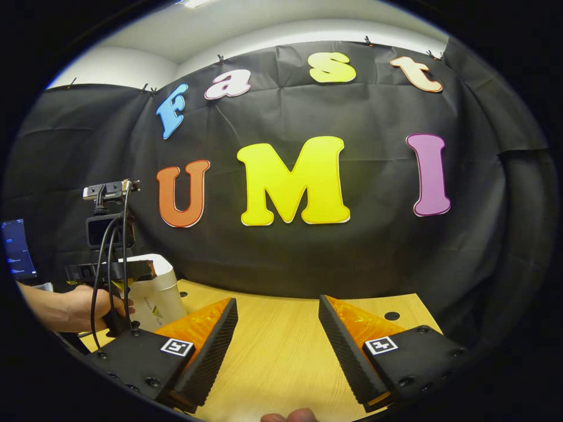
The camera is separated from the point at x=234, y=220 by 64 centimeters.
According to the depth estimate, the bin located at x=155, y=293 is 32 centimeters from the camera.
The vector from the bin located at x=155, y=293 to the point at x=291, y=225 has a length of 45 centimeters.
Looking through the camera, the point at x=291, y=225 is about 59 centimeters away.
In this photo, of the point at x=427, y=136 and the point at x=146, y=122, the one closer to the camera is the point at x=427, y=136.
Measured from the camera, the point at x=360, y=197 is 52 centimeters away.
